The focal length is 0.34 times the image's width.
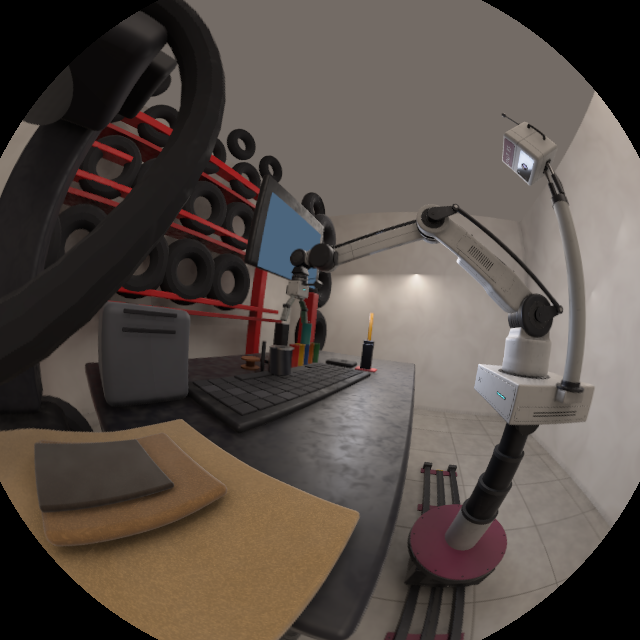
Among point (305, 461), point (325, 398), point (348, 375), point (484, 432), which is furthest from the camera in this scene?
point (484, 432)

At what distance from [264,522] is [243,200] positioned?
2.472 meters

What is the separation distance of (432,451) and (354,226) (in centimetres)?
333.4

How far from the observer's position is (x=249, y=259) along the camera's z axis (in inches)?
36.68

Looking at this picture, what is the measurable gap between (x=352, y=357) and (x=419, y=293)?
1755 mm

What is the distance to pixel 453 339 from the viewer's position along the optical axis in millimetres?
2605

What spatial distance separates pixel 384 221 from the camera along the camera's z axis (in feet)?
10.237

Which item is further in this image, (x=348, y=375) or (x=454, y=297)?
(x=454, y=297)

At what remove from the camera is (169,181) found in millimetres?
154

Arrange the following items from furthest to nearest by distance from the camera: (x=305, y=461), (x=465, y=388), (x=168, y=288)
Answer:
(x=465, y=388) > (x=168, y=288) > (x=305, y=461)

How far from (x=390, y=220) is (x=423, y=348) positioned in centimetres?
203.9

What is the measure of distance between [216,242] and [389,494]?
2.115 m

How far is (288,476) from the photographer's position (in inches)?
10.79

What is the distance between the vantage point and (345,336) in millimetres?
3297

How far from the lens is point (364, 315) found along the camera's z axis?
319.0 cm

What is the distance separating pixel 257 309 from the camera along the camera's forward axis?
2.414m

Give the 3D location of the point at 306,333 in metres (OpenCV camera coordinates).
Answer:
(-0.077, 0.077, 1.221)

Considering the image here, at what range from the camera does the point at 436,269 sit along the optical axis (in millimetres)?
2756

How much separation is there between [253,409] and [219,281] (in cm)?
172.5

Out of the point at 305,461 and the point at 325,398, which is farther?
the point at 325,398

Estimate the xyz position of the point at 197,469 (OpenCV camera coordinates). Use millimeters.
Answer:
(-151, 184, 191)

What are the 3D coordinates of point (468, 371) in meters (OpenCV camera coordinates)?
(2.078, 0.721, 2.470)

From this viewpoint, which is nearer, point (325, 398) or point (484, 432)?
point (325, 398)
